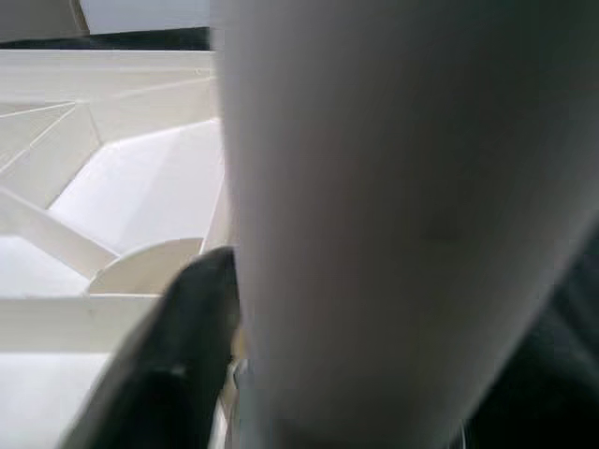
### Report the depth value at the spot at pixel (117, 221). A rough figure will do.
19 cm

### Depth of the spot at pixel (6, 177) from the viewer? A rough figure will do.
21 cm

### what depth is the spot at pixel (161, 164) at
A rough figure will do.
25 cm

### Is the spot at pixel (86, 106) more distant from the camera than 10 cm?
yep

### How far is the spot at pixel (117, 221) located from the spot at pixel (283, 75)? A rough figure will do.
17 cm

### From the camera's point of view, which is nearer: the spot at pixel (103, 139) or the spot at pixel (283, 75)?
the spot at pixel (283, 75)

